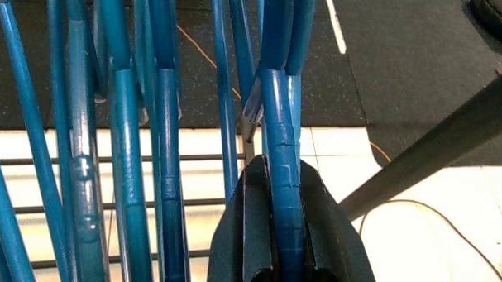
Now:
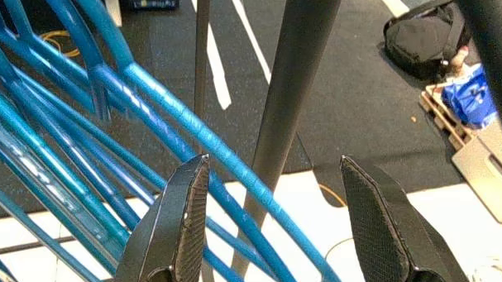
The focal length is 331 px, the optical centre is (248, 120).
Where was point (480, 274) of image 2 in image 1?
out of view
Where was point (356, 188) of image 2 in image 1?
on the gripper
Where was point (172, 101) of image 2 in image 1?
moved
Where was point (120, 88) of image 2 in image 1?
moved
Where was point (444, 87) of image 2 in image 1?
out of view
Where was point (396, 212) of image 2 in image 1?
on the gripper
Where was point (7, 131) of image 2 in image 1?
moved
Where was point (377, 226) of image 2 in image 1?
on the gripper
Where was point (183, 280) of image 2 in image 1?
on the gripper
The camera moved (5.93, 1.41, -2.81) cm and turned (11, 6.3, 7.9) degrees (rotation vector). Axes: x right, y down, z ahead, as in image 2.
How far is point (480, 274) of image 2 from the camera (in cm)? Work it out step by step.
In image 1: out of view, so can't triangulate
Estimated depth ≈ 95.5 cm
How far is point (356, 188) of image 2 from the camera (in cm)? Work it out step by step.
In image 1: it moves with the camera, so can't triangulate
Estimated depth ≈ 9.9 cm
